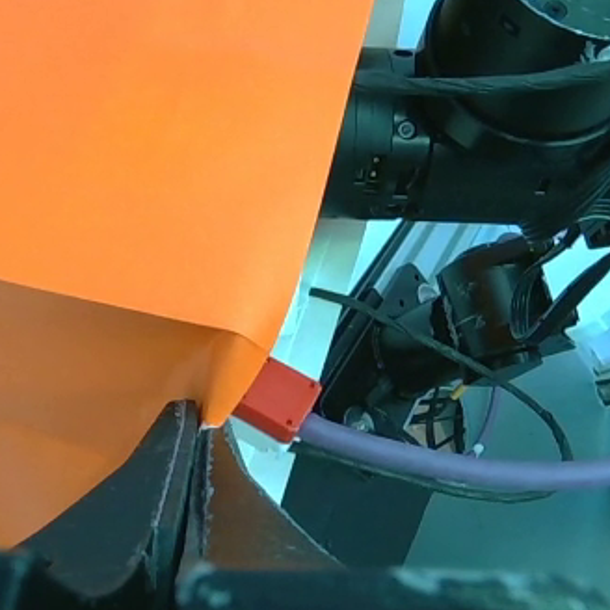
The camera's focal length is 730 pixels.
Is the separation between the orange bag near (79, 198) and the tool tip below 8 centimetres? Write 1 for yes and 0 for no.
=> 1
